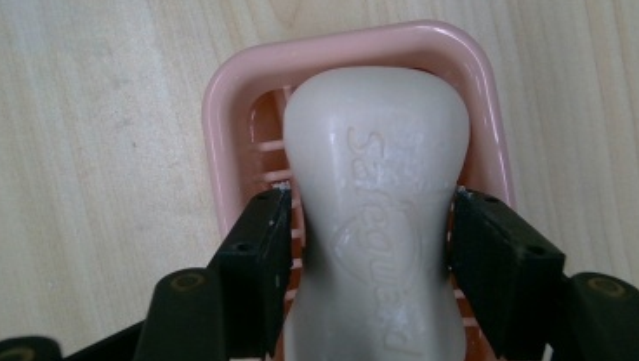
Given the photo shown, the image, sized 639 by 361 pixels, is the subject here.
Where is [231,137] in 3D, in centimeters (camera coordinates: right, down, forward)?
(-2.4, -1.2, 10.6)

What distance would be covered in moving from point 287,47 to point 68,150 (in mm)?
92

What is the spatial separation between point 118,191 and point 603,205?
0.587ft

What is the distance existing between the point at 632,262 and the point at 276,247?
14.1 centimetres

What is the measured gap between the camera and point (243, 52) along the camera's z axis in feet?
0.340

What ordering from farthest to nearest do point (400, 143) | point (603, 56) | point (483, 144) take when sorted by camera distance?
point (603, 56) → point (483, 144) → point (400, 143)

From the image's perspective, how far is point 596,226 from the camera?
13.6 cm

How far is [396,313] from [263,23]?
110 millimetres

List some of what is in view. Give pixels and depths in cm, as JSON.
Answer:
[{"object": "pink dish", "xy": [228, 91], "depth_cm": 10.4}, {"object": "white soap", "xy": [375, 231], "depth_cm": 7.5}]

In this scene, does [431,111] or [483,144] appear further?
[483,144]

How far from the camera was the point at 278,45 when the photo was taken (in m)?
0.104

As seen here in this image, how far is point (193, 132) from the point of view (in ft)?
0.452

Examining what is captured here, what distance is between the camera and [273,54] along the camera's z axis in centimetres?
10.3

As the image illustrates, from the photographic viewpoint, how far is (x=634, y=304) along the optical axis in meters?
0.058

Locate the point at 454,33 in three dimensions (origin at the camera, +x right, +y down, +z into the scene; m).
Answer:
(0.037, -0.040, 0.103)

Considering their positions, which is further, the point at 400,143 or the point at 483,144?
the point at 483,144

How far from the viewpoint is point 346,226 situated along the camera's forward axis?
76 millimetres

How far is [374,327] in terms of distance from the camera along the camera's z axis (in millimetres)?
75
